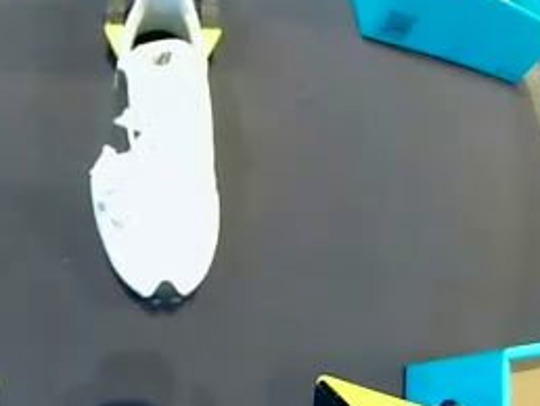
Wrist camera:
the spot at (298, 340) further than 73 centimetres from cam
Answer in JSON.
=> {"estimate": false}
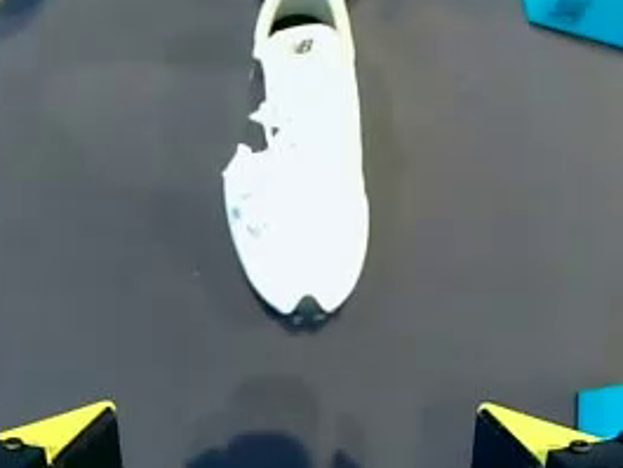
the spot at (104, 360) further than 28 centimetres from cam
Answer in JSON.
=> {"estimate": true}
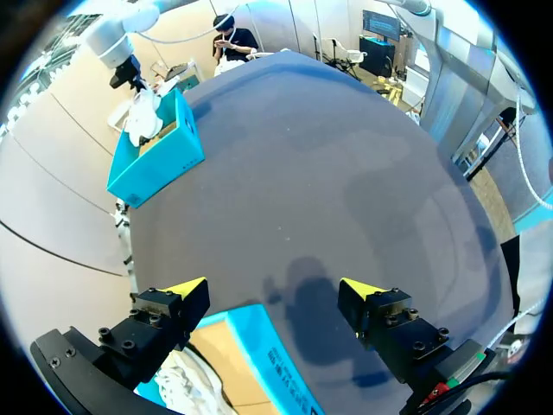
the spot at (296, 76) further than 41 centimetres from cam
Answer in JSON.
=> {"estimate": true}
